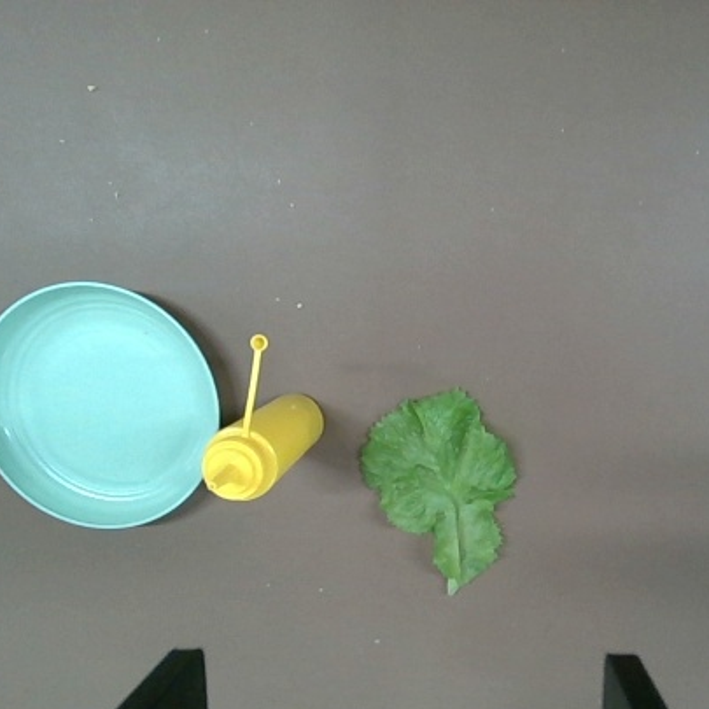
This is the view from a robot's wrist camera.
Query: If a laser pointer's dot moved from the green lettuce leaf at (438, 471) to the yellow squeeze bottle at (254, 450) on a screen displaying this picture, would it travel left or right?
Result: left
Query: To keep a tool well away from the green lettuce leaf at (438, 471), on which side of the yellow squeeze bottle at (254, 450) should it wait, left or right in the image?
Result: left
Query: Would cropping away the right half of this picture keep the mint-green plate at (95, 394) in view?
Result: yes
